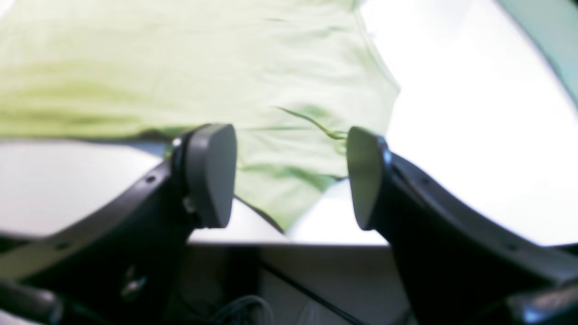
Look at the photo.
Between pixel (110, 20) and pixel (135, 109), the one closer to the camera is pixel (135, 109).
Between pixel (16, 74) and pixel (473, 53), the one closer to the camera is pixel (16, 74).
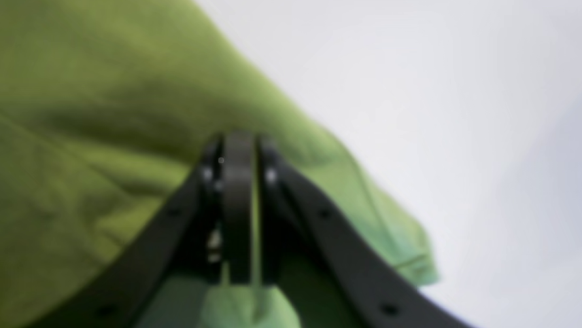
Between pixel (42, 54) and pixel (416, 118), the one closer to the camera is pixel (42, 54).
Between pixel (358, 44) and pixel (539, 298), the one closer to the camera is pixel (358, 44).
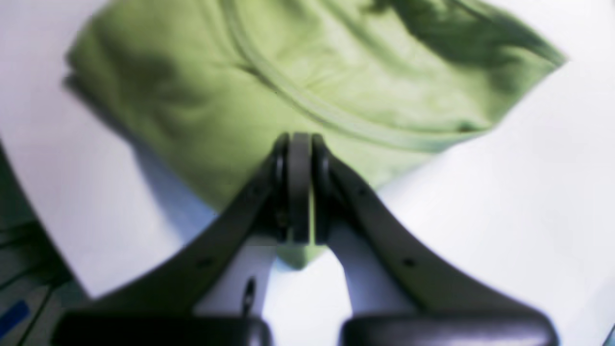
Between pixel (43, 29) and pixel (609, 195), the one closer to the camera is pixel (43, 29).
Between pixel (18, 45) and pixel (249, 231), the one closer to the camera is pixel (249, 231).
